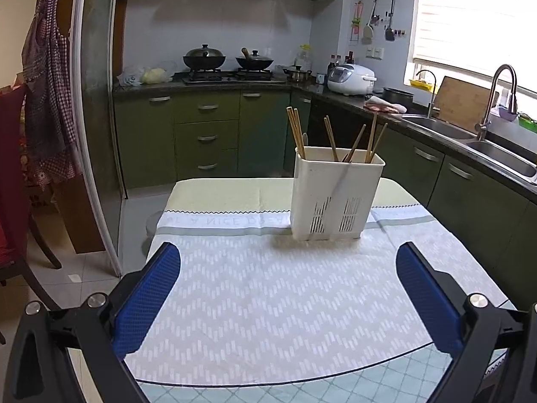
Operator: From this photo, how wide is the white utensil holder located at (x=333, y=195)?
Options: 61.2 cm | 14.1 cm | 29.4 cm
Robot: 14.1 cm
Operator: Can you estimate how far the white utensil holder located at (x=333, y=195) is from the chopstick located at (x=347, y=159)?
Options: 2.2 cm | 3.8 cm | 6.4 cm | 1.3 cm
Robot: 6.4 cm
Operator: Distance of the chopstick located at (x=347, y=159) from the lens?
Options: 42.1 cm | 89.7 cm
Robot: 42.1 cm
